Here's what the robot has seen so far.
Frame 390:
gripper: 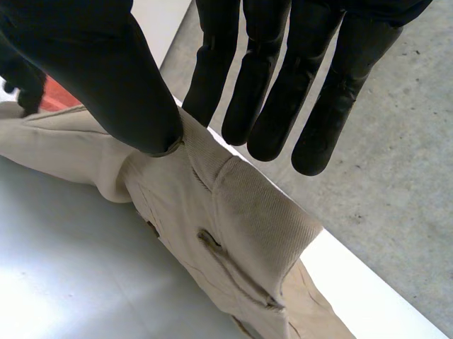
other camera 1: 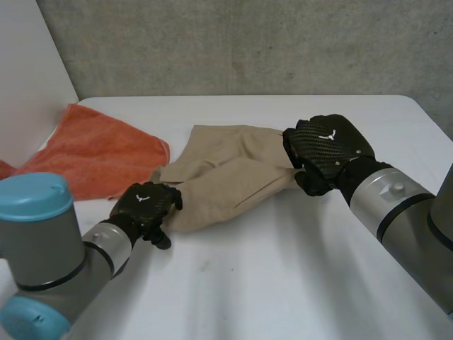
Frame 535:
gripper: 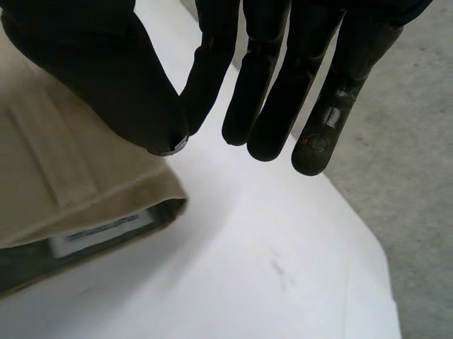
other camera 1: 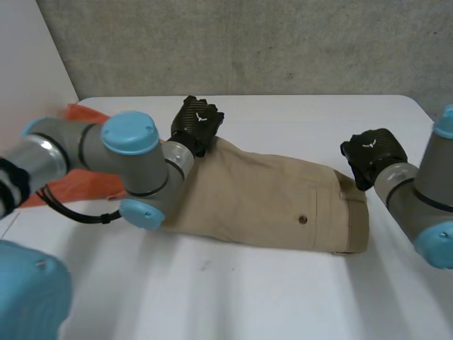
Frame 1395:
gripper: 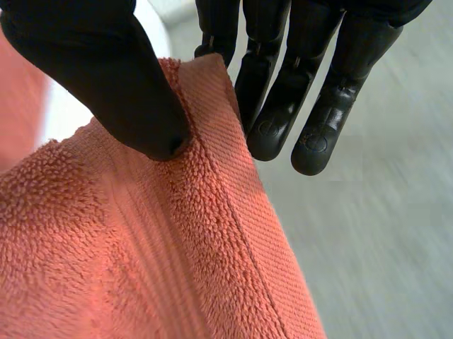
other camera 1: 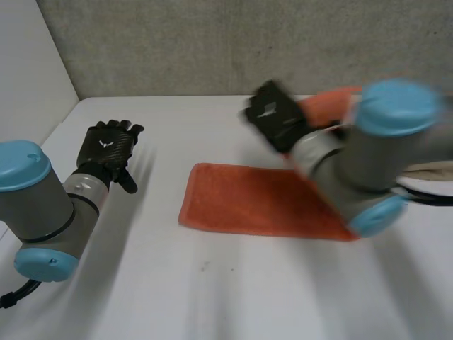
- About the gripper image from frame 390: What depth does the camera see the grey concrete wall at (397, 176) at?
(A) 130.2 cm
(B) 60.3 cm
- (B) 60.3 cm
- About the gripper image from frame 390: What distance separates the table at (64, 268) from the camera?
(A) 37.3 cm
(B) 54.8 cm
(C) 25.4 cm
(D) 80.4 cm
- (C) 25.4 cm
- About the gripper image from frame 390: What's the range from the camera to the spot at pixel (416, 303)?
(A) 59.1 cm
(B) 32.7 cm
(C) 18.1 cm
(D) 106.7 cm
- (A) 59.1 cm
